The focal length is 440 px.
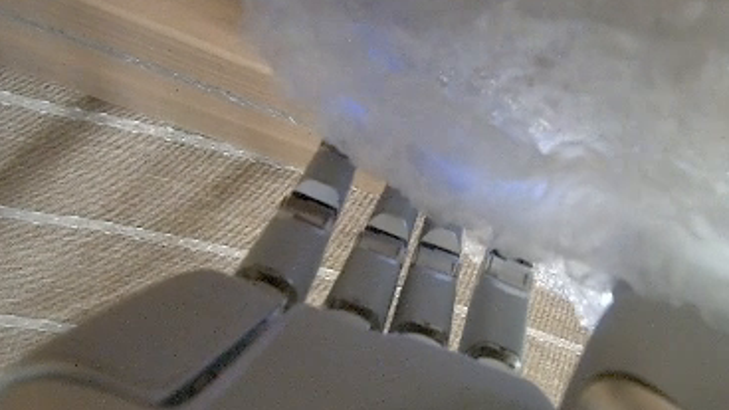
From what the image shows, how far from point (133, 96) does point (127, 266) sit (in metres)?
0.20

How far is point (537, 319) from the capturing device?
57.0 centimetres

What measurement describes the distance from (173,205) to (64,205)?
0.333 feet

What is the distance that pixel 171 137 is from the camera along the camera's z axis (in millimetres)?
554

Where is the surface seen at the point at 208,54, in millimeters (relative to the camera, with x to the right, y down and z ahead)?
(-64, -59, 213)

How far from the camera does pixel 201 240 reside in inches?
21.83

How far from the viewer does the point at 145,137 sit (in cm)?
55.1

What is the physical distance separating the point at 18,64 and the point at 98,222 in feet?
0.50

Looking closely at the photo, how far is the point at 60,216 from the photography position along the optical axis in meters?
0.55

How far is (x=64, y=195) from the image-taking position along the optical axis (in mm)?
546

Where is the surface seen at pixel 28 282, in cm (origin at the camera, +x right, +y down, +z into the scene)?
(-34.2, 7.8, 54.5)

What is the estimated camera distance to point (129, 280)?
55.1cm

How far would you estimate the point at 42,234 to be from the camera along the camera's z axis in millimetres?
546

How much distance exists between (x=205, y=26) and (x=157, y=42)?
57 millimetres

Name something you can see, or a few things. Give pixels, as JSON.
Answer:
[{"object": "wrap", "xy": [708, 117]}]

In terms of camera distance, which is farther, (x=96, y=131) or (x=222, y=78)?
(x=96, y=131)

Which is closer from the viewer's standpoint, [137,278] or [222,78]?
[222,78]
